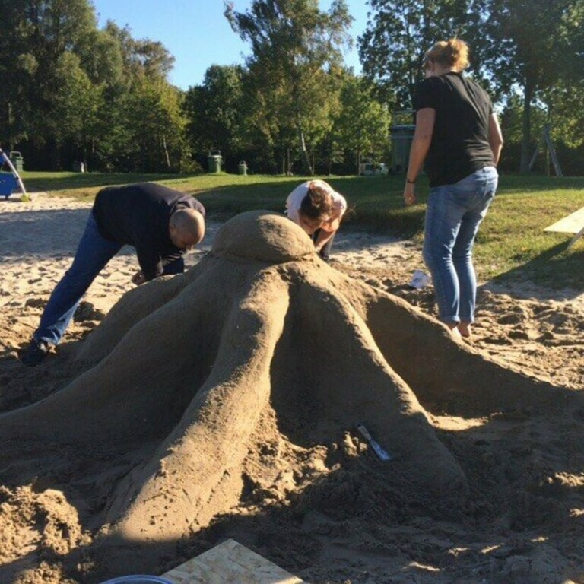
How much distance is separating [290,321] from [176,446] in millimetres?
1009

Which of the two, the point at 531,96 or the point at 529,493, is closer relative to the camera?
the point at 529,493

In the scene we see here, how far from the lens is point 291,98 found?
111ft

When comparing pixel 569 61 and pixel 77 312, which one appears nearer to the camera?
pixel 77 312

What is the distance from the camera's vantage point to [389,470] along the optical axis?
3293mm

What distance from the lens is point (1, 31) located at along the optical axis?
1612 inches

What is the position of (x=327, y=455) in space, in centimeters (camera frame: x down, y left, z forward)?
(72, -16, 335)

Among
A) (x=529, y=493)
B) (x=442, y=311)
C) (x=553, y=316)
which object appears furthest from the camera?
(x=553, y=316)

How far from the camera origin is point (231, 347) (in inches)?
139

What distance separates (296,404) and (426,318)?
1006 mm

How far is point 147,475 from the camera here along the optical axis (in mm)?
2973

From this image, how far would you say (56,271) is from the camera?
8.92 meters

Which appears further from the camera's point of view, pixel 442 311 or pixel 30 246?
pixel 30 246

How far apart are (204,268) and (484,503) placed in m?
1.90

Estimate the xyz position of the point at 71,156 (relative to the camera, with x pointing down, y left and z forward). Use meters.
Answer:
(-8.15, 13.26, 45.44)

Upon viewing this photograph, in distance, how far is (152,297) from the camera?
4449 mm

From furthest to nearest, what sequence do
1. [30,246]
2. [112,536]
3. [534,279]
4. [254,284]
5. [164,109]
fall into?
[164,109] > [30,246] > [534,279] > [254,284] > [112,536]

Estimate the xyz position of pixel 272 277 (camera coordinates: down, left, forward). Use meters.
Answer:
(-0.07, 0.10, 3.83)

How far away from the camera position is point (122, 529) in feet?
8.77

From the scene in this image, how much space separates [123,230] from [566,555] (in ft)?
11.1

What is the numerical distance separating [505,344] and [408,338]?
1.65 meters

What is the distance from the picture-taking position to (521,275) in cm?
796

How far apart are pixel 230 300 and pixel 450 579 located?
181 cm
